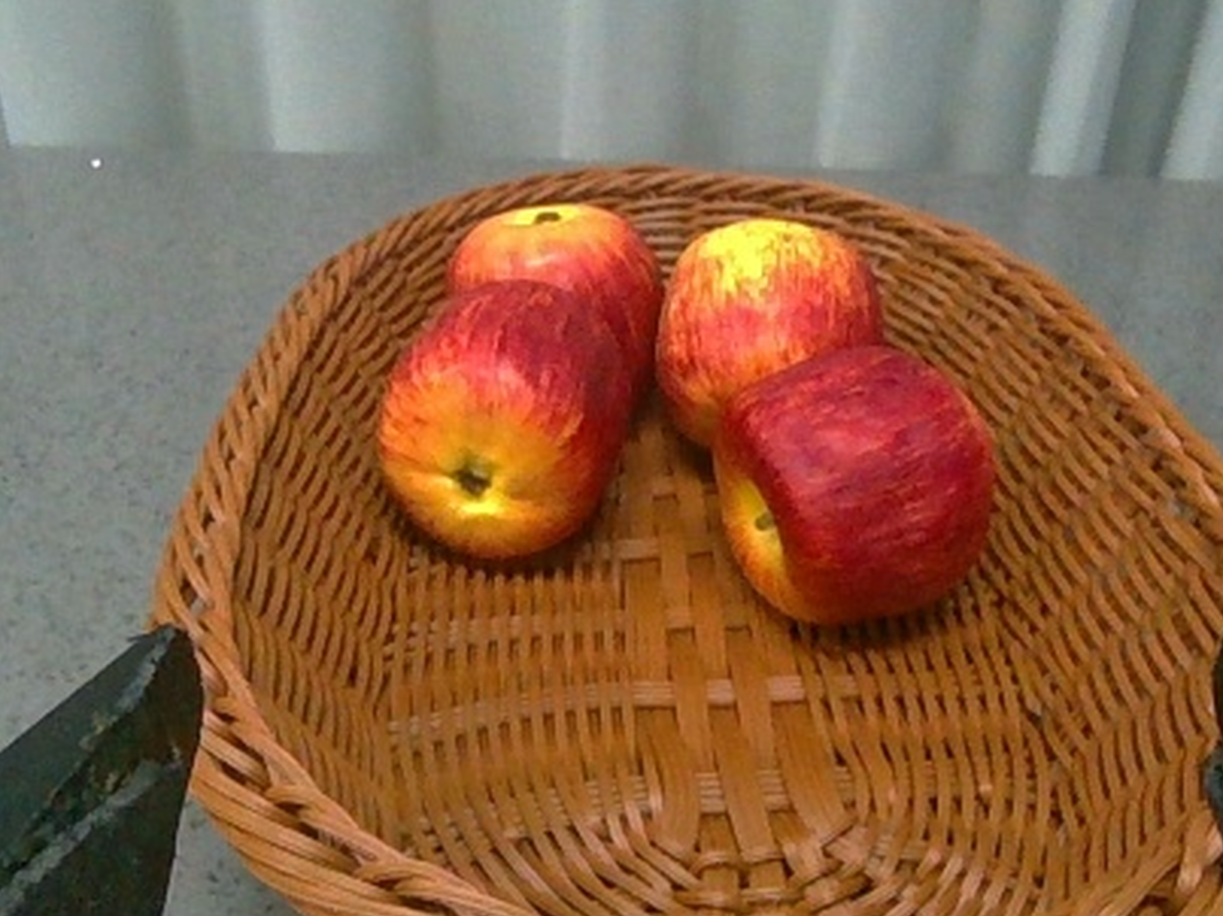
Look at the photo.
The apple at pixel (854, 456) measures 6.9cm across.
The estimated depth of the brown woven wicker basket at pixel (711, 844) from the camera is 25.7cm.
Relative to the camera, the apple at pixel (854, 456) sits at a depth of 28.4cm.
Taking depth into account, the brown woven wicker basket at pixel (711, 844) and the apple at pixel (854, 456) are 9.3cm apart.
